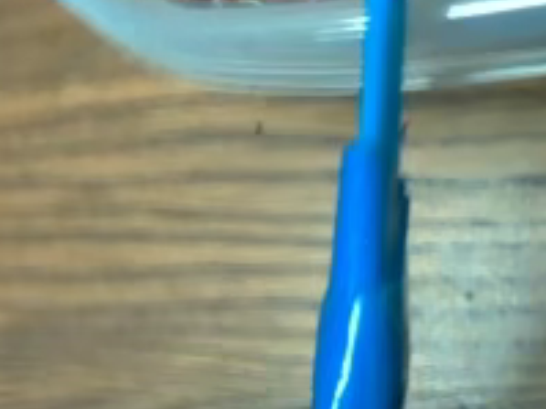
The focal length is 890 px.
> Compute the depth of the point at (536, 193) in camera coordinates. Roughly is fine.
18 centimetres.
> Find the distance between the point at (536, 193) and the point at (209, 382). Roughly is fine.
8 centimetres.
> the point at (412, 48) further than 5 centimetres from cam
Yes.
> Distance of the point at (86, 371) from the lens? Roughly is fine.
21 centimetres.
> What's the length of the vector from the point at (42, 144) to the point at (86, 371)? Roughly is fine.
6 centimetres.
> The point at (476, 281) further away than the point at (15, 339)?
No.
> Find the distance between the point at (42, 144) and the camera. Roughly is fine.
22 centimetres.
